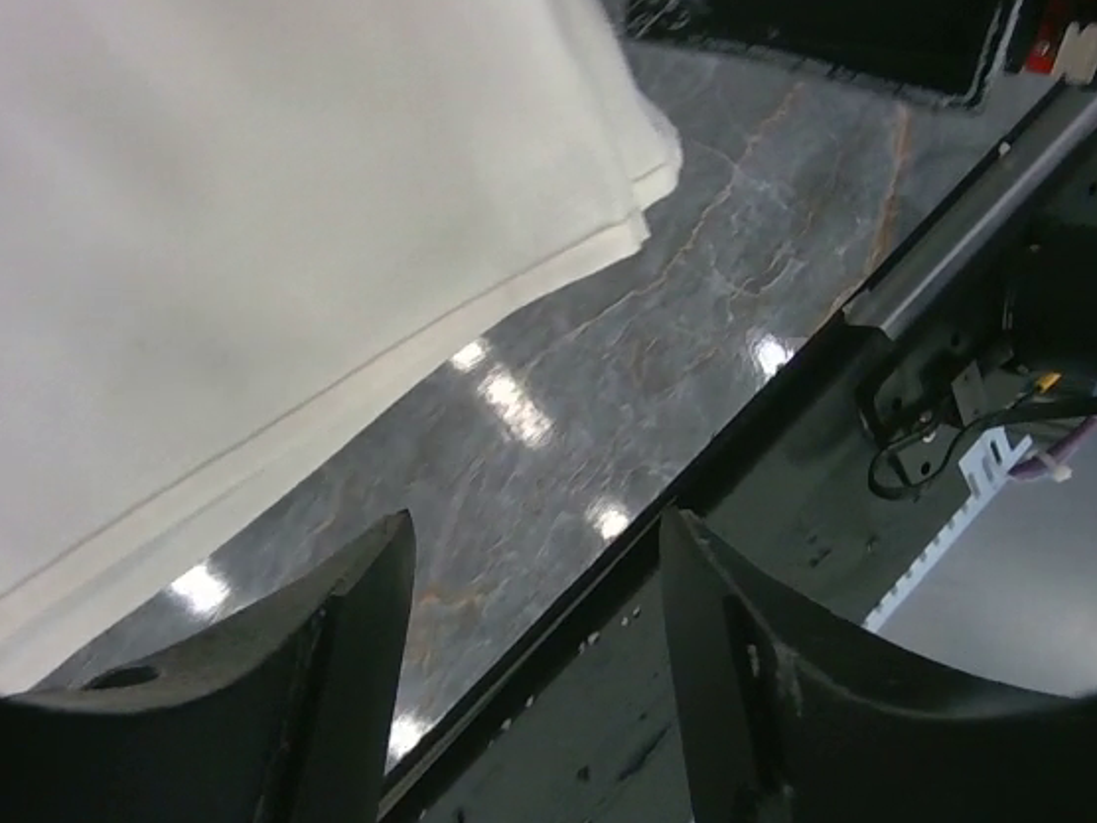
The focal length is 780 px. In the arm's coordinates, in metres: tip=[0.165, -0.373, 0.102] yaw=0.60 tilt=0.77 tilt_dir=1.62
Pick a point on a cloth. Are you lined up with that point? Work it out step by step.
Cloth: pixel (219, 196)
Going straight down, the gripper lands at: (396, 430)
Error right in the image ≈ -0.043 m
Error up in the image ≈ 0.066 m
Image right, in the arm's axes = (cos(yaw), sin(yaw)) = (cos(0.60), sin(0.60)) = (0.825, 0.565)
Image up, in the arm's axes = (-sin(yaw), cos(yaw)) = (-0.565, 0.825)
Move = error right × image right + error up × image up = -0.043 × (0.825, 0.565) + 0.066 × (-0.565, 0.825) = (-0.073, 0.030) m
New position = tip + move = (0.165, -0.373) + (-0.073, 0.030) = (0.092, -0.343) m
Distance to move = √((-0.073)² + 0.030²) = 0.079 m
Lined up (within 0.02 m)? 0.079 ≥ 0.02, so no
